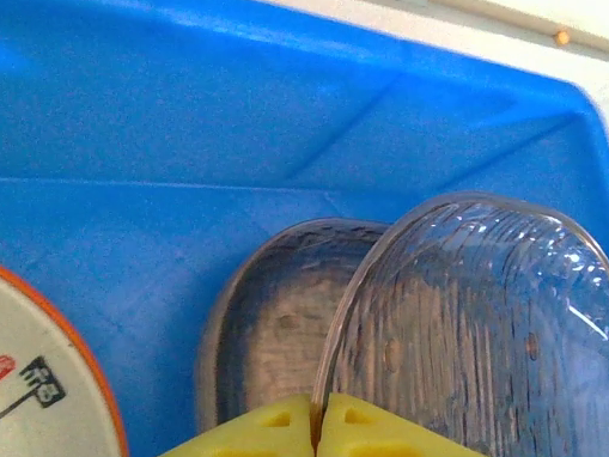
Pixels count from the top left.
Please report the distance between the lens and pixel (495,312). 0.151 meters
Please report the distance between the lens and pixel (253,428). 0.075 meters
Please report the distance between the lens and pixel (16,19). 0.097 meters
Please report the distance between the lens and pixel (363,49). 0.134 meters
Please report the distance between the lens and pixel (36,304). 0.125 meters
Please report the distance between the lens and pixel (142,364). 0.168 meters
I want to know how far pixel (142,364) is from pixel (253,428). 0.107 meters
